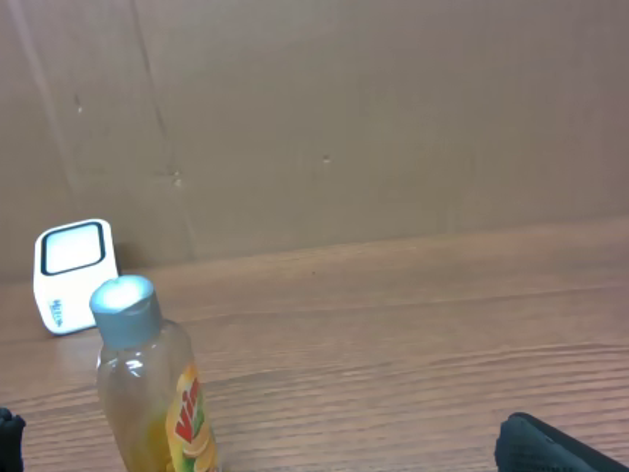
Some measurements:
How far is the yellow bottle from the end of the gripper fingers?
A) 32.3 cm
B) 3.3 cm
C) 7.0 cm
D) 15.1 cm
D) 15.1 cm
